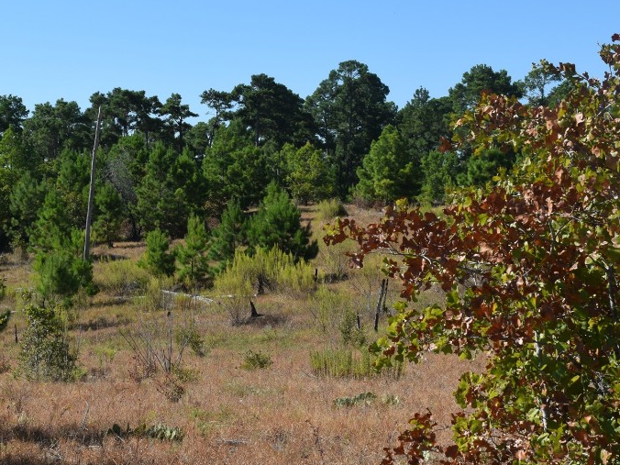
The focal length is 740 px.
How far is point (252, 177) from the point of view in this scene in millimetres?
48350

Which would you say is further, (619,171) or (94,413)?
(94,413)

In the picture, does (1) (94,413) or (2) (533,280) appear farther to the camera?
(1) (94,413)

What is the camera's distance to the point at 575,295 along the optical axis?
3206mm

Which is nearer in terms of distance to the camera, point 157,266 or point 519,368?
point 519,368

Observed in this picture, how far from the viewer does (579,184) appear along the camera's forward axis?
10.6ft

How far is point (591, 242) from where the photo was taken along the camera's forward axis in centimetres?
309

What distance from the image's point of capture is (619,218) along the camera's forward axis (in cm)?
306

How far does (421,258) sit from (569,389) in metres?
0.77

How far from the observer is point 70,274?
2678 centimetres

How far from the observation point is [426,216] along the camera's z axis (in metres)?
3.46

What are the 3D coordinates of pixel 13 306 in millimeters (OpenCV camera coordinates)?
(-12166, 3073, 29507)

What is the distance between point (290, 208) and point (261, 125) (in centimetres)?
3623

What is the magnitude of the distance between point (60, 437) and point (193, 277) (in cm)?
2228

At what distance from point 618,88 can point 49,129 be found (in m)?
65.5

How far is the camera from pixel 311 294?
27.7 metres

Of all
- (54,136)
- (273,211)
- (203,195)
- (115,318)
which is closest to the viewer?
(115,318)

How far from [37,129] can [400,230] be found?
68.6 metres

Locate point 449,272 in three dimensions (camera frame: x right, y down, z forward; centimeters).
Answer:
(60, 17, 332)

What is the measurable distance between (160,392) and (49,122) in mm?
58724

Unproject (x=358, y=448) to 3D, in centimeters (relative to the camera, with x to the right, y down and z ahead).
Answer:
(49, 226, 797)

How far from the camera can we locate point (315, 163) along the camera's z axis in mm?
53340

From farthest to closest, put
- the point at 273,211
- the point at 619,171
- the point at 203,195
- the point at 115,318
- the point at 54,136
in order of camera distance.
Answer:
the point at 54,136
the point at 203,195
the point at 273,211
the point at 115,318
the point at 619,171
